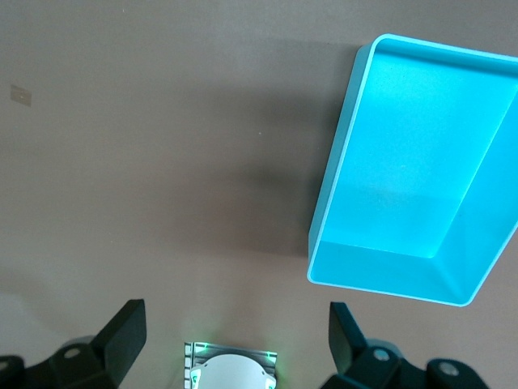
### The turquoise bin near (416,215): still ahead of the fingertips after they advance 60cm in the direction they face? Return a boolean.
false

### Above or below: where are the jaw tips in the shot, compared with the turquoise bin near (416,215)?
below

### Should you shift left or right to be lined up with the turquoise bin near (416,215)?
right

